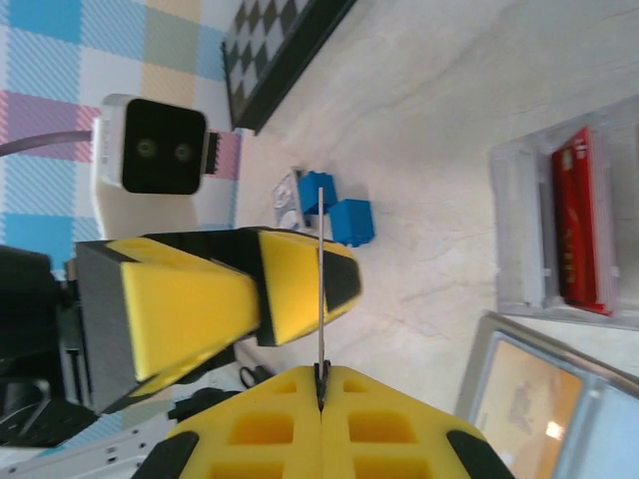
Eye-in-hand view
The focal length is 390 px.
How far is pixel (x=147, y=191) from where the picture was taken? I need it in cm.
Estimated at 17.9 cm.

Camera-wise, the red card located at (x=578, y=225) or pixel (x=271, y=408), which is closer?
Pixel (x=271, y=408) is closest.

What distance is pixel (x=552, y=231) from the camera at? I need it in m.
0.224 m, roughly.

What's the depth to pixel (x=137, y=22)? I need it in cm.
Maybe 62.6 cm.

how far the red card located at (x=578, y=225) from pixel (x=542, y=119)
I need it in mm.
Somewhere around 98 mm.

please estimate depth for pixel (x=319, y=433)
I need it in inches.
Approximately 2.4 in.

